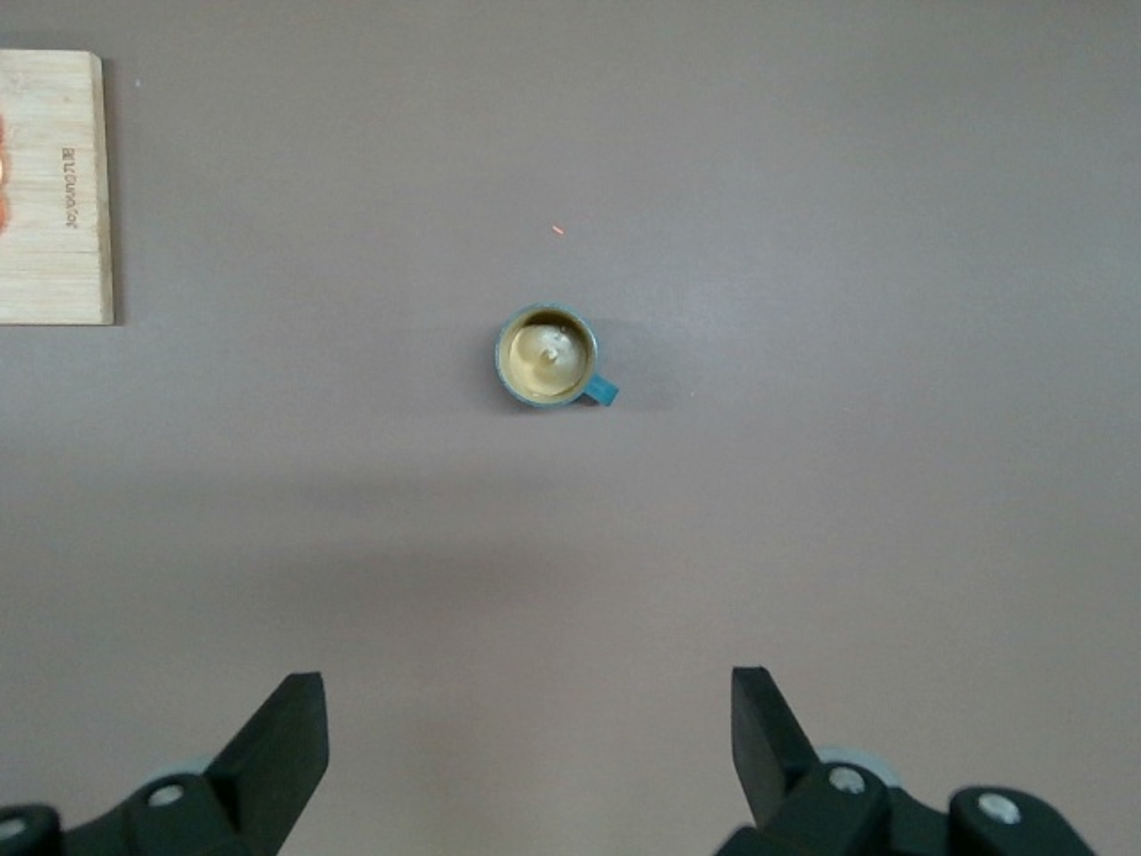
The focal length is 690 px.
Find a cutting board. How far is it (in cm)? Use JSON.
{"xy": [54, 143], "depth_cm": 61.1}
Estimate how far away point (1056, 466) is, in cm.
65.8
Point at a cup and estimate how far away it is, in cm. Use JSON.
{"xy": [544, 348], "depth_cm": 64.2}
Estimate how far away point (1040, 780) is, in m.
0.683
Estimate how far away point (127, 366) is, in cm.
64.5
